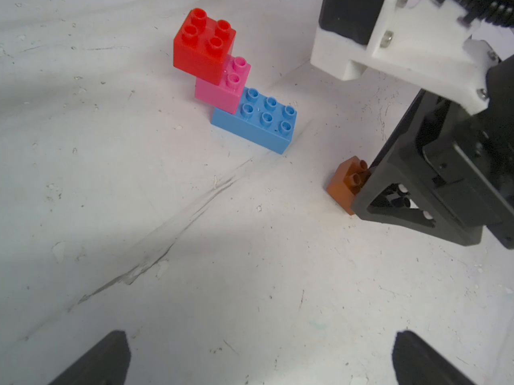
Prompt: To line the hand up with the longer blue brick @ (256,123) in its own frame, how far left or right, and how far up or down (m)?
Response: 0.006 left and 0.039 up

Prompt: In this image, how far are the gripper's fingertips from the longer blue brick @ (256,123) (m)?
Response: 0.151

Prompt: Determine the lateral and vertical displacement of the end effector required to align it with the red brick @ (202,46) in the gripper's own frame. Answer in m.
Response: 0.038 left and 0.089 up

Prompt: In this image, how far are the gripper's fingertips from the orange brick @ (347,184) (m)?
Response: 0.144

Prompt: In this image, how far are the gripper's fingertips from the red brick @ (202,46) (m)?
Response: 0.159

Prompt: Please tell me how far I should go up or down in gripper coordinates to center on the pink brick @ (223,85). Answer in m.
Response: 0.066 up

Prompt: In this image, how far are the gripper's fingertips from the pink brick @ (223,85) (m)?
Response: 0.152

